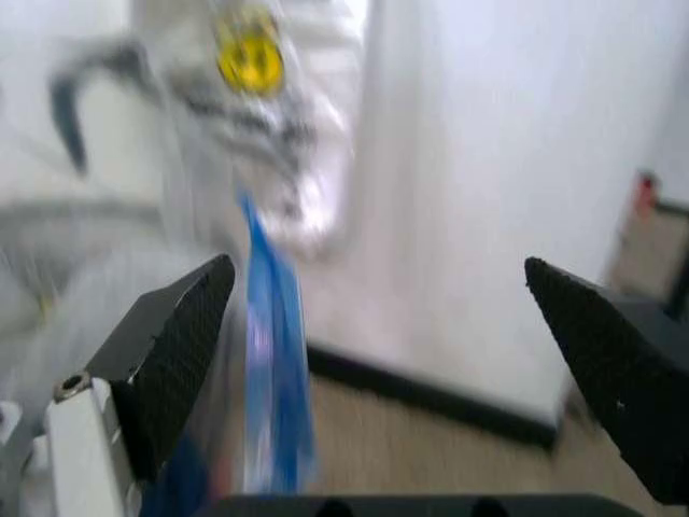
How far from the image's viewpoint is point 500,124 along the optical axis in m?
0.436

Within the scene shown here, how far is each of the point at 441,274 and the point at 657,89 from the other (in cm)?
28.8

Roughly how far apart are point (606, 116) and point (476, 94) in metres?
0.150

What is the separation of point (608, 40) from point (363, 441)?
0.483 meters

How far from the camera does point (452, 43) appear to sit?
42.3 centimetres

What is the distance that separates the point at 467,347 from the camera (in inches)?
20.74

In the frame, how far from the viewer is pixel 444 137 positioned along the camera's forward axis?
0.454 m

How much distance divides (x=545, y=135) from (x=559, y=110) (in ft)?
0.081

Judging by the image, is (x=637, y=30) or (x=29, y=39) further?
(x=29, y=39)

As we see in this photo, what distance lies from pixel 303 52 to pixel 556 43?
11.54 inches

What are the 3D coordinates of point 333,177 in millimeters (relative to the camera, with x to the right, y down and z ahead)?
(-10, -75, 416)

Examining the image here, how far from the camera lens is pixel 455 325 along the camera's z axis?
0.521 metres

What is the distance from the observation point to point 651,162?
41.4 cm

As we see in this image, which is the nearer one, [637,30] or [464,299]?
[637,30]

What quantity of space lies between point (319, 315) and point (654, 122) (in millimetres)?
469

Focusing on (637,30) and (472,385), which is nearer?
(637,30)

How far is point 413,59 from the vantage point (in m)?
0.437

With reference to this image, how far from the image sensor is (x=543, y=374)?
512mm

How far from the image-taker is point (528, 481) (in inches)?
19.59

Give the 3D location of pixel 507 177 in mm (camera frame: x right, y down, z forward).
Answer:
(214, -81, 450)

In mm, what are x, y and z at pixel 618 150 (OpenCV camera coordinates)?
(332, -100, 417)
